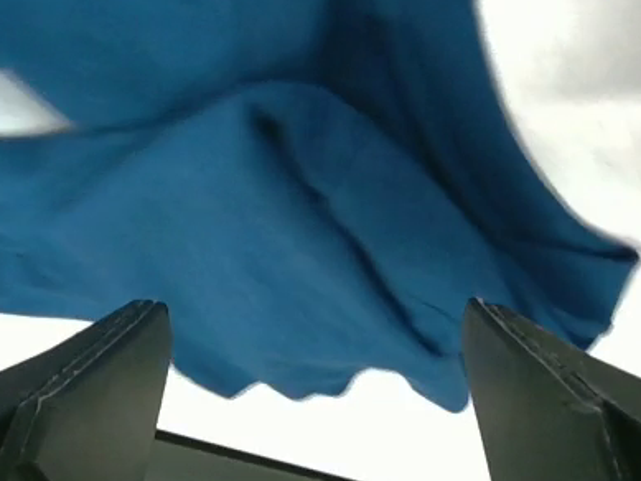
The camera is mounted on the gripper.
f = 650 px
1. If I'm looking through this camera, how far away is the spot at <424, 126>?
186 mm
2. If I'm looking through this camera, how far away is the spot at <322, 55>?
178 mm
3. If I'm looking through this camera, how far away is the spot at <625, 379>?
94 mm
4. If I'm looking through this camera, how far away is the spot at <330, 407>?
339 mm
5. If I'm looking through this camera, how far away is the spot at <478, 473>?
336 mm
6. If I'm looking through this camera, how far away is the spot at <71, 267>?
277 mm
7. Please tell me the depth of the spot at <430, 300> as seen from the camera.
208 mm
